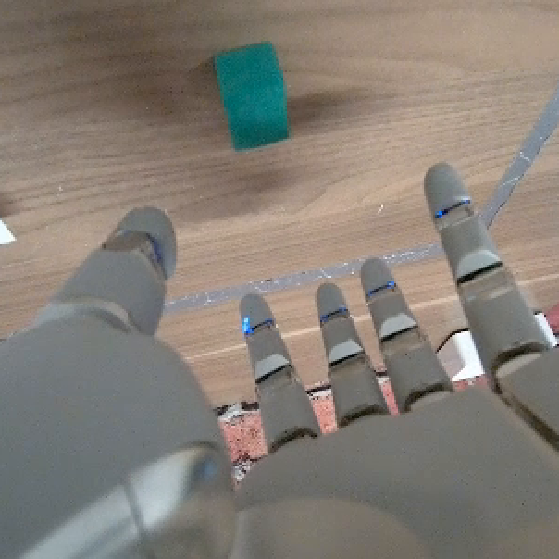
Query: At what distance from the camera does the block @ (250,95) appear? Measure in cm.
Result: approximately 16.2 centimetres
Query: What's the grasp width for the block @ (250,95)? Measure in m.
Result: approximately 0.026 metres
